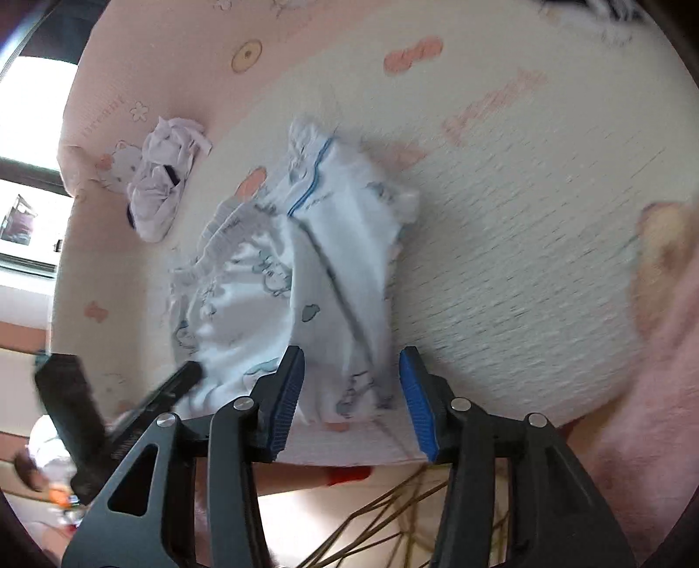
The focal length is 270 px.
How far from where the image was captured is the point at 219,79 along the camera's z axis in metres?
0.355

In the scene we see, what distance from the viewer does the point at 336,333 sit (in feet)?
0.453

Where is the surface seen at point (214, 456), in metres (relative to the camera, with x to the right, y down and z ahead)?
(-0.037, 0.045, 0.057)

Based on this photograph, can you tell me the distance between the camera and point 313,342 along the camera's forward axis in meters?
0.137

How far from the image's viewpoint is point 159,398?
16.2 cm

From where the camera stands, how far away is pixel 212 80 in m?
0.352

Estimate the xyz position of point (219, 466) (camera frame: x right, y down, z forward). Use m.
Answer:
(-0.034, 0.046, 0.054)

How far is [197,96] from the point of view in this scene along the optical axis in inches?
14.59

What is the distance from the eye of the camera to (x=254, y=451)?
68mm

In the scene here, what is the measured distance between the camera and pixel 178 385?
0.577ft

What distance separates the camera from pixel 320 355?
13.7 centimetres
